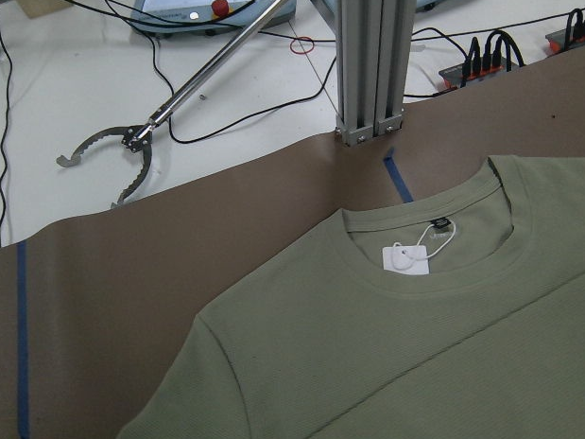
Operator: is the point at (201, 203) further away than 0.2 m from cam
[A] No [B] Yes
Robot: B
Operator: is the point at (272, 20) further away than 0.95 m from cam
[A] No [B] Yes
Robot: A
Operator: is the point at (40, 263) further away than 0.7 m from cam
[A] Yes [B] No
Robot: B
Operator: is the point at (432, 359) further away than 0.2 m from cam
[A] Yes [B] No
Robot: A
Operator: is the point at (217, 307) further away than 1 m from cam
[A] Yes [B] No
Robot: B
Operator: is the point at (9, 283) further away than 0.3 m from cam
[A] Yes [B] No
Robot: A
